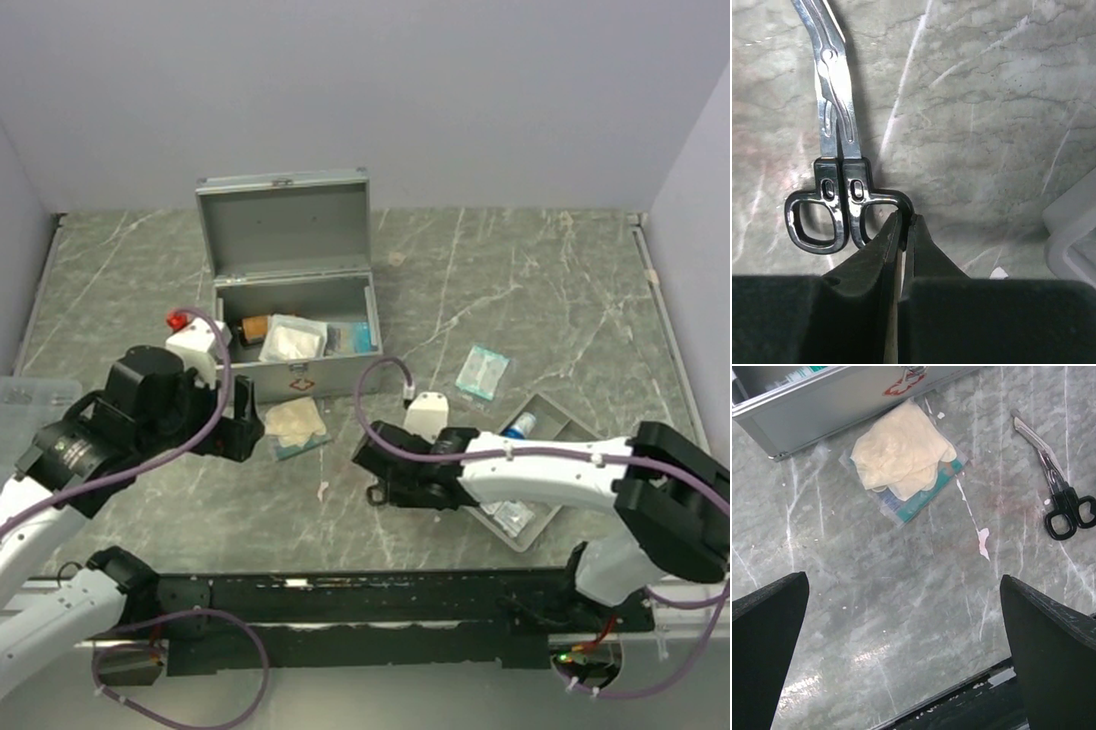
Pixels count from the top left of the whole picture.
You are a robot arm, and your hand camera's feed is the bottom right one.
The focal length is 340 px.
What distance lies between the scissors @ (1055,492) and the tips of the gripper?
roughly 270 millimeters

